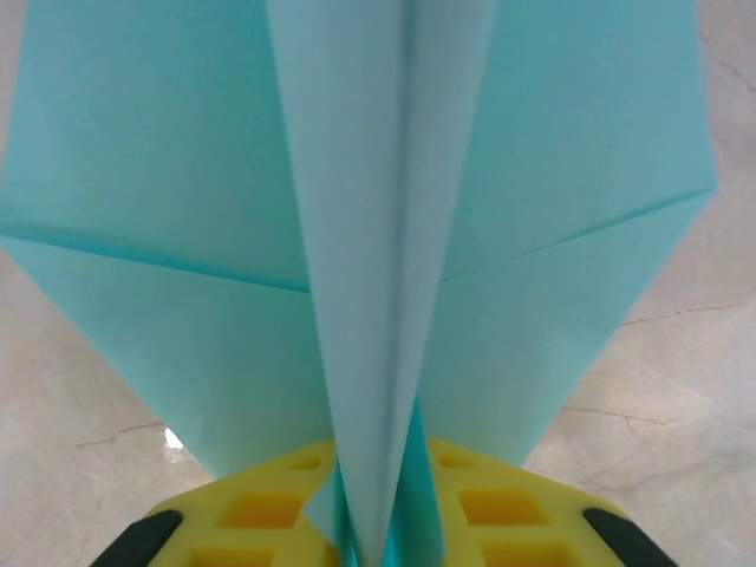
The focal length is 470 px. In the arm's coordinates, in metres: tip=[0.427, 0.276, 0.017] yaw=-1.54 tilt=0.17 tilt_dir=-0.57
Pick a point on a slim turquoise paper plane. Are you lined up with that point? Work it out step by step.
Slim turquoise paper plane: at (313, 215)
Spot straight below the gripper: (379, 460)
Error right in the picture ~ -0.009 m
Error up in the picture ~ 0.050 m
Picture right, in the arm's axes = (cos(yaw), sin(yaw)) = (cos(-1.54), sin(-1.54)) = (0.031, -1.000)
Picture up, in the arm's axes = (-sin(yaw), cos(yaw)) = (1.000, 0.031)
Move = error right * picture right + error up * picture up = -0.009 * (0.031, -1.000) + 0.050 * (1.000, 0.031) = (0.050, 0.011) m
Goal = tip + move = (0.427, 0.276) + (0.050, 0.011) = (0.477, 0.287) m
Length of the move = sqrt(0.050**2 + 0.011**2) = 0.051 m
Lined up (within 0.02 m)? 0.051 >= 0.02, so no
